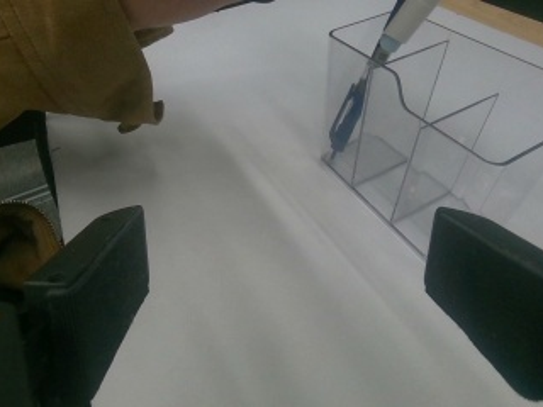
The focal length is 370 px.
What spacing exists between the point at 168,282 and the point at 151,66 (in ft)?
0.971

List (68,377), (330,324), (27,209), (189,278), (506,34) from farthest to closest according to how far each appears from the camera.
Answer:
(506,34), (27,209), (189,278), (330,324), (68,377)

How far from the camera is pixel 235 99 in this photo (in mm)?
370

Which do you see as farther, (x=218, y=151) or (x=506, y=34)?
(x=506, y=34)

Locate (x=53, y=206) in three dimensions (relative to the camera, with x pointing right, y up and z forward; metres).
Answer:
(-0.176, -0.002, 0.284)

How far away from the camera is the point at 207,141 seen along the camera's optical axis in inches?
12.79

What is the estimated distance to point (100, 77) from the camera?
0.767 feet

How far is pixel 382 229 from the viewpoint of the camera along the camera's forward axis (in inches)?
10.03

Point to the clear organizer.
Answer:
(481, 109)

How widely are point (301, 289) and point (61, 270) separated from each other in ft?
0.582

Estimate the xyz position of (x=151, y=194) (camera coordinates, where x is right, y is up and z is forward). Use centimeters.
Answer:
(-9.4, 0.7, 28.4)

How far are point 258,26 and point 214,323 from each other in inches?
16.02

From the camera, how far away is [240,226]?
0.852 ft

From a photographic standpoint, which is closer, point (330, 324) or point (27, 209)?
point (330, 324)

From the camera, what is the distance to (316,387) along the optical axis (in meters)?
0.188

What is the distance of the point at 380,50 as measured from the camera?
0.812 ft

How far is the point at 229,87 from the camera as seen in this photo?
38.5 cm

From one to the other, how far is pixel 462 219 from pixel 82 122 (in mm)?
362
